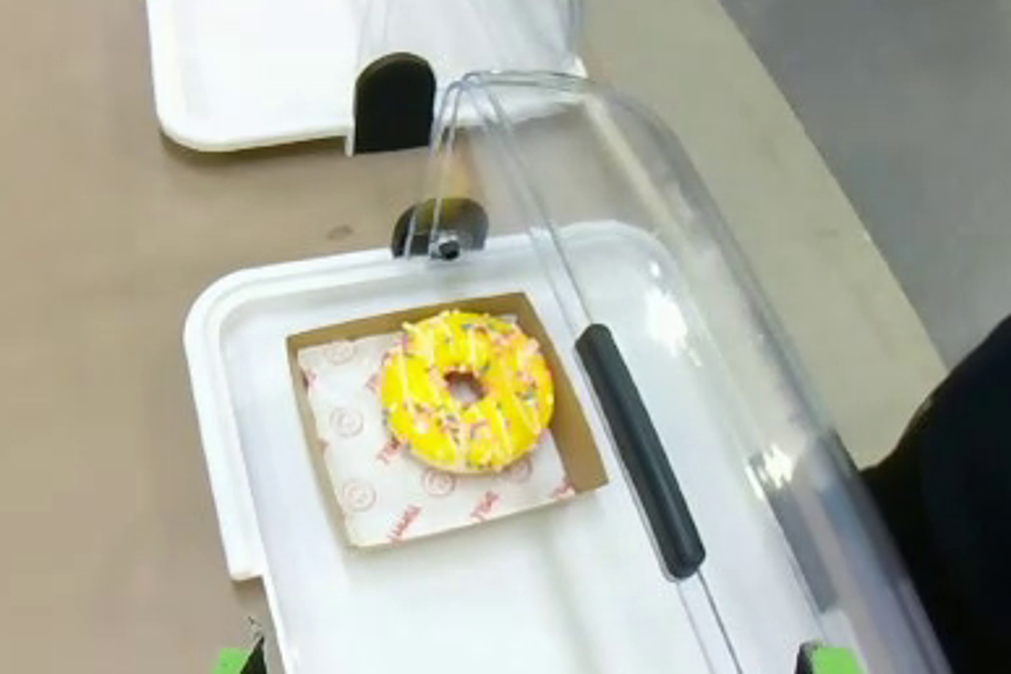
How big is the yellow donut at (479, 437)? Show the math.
Real size ≈ 9.2 cm
Edges: (380, 391), (552, 391)
Apparent size = 552 − 380 = 172 px
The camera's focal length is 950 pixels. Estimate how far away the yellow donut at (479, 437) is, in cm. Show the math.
Depth = focal length × real size / apparent size = 950 × 9.2 / 172 = 50.8 cm
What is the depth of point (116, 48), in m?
0.635
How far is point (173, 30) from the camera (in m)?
0.615
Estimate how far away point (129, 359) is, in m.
0.511
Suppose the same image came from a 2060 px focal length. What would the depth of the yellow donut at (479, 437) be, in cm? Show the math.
Depth = focal length × real size / apparent size = 2060 × 9.2 / 172 = 110.2 cm
